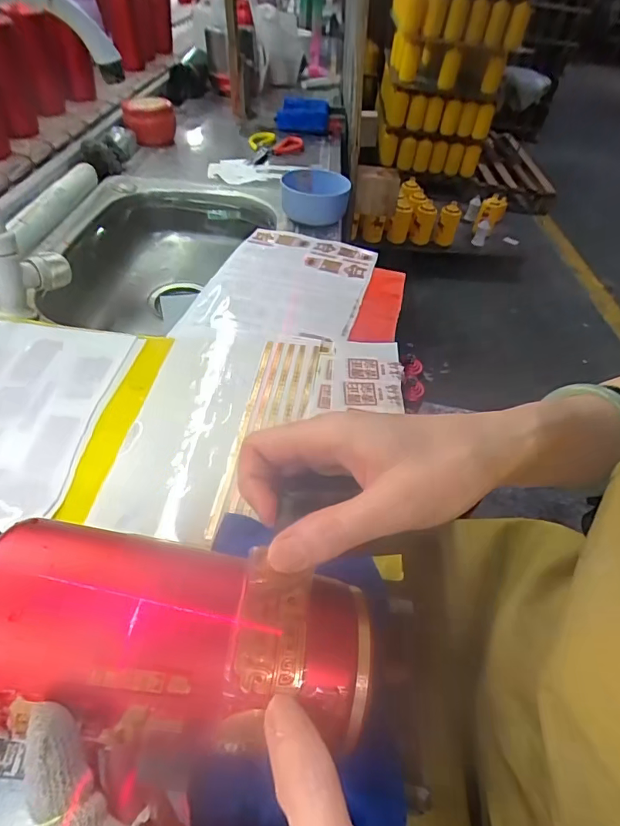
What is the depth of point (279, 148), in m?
0.943
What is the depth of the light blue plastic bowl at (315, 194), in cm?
69.8
